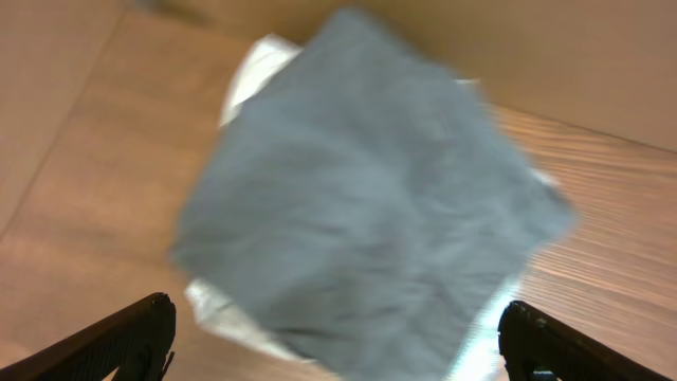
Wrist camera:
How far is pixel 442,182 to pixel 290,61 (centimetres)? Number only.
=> 17.4
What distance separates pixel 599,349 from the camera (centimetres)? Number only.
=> 6.6
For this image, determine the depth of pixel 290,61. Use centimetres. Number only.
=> 30.9
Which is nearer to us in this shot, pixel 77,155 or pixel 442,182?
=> pixel 442,182
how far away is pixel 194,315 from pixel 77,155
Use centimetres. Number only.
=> 21.4
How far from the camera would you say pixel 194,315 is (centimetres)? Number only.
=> 32.3
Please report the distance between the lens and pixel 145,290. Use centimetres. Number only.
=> 32.9
